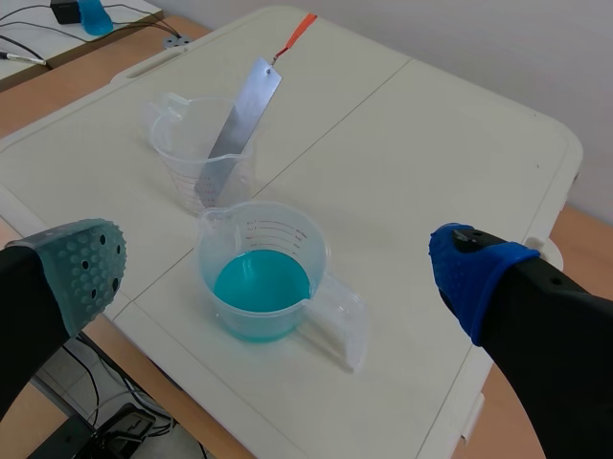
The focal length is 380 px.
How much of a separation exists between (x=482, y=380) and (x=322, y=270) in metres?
0.175

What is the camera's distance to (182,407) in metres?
0.282

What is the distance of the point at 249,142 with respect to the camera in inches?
13.17

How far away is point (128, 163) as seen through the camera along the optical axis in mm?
415

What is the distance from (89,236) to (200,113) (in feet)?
0.991

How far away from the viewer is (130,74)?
0.515 meters

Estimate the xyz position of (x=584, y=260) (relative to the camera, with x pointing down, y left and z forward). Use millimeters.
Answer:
(60, -492, 667)

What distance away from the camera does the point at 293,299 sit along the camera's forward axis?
311 mm

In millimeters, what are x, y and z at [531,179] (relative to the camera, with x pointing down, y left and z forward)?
(-59, -269, 456)

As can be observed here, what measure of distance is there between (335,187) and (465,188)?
15.4cm

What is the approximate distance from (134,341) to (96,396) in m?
1.029

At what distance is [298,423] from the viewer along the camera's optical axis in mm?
277

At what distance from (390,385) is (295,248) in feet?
0.443

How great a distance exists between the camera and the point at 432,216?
40.8cm

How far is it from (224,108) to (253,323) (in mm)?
226

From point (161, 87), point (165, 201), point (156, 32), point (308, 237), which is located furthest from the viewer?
point (156, 32)

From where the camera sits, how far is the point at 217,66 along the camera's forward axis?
0.535m

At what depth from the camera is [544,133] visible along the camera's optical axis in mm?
509

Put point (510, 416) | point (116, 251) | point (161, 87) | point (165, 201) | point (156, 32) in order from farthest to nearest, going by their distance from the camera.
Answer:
point (156, 32) > point (161, 87) > point (510, 416) > point (165, 201) > point (116, 251)

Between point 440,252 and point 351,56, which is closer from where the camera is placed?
point 440,252

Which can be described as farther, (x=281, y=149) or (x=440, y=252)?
(x=281, y=149)

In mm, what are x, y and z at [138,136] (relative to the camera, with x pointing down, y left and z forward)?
(-108, 205, 440)

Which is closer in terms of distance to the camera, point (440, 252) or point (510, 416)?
point (440, 252)
